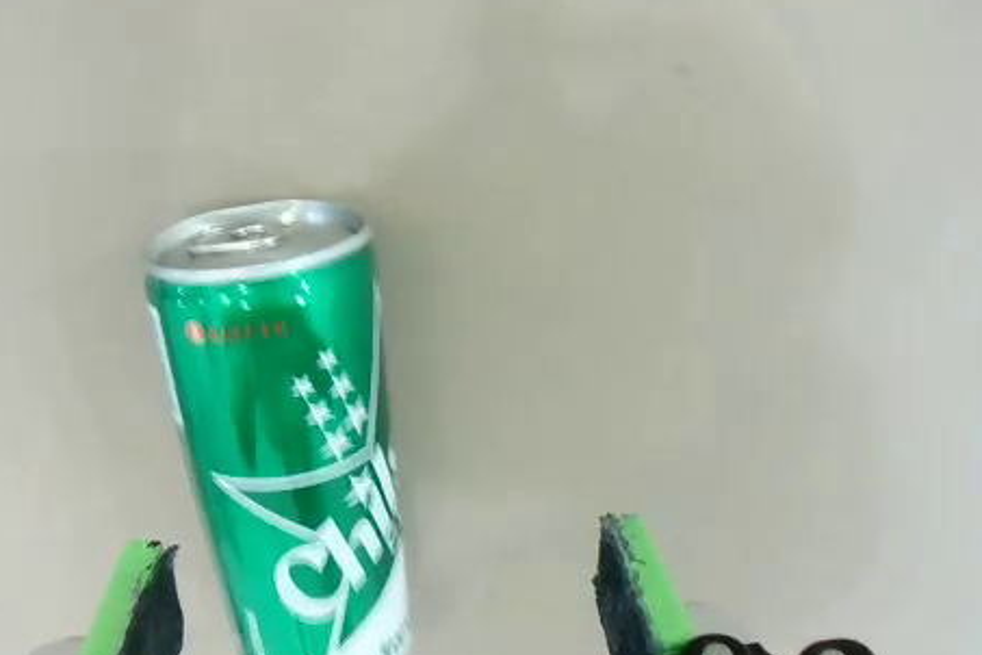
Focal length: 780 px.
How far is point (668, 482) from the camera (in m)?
0.227
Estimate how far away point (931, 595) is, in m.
0.250
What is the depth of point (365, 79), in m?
0.180
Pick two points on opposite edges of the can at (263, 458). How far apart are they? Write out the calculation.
True size ≈ 4.7 cm
Edge pixels: (190, 468), (390, 442)
Size in the image = √((390 − 190)² + (468 − 442)²) = 202 px
